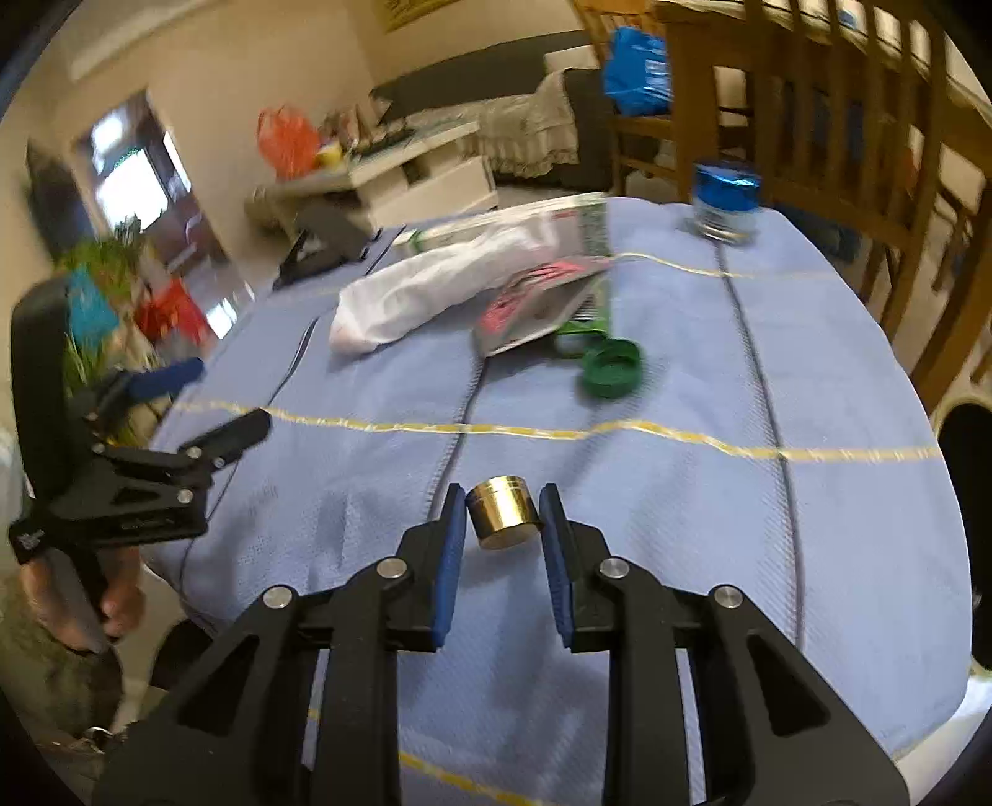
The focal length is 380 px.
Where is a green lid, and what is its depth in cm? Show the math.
Location: (611, 367)
Edge pixels: (583, 368), (642, 368)
Size in the image = 642 - 583 = 59 px
Physical size ~ 2.9 cm
Depth = focal length * physical size / size in the image = 380 * 2.9 / 59 = 18.7 cm
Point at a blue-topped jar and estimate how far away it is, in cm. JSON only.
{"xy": [728, 188], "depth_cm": 22.6}
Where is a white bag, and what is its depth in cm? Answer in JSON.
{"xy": [394, 301], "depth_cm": 24.3}
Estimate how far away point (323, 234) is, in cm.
37.0
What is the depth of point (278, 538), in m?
0.173
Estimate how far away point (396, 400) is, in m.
0.221
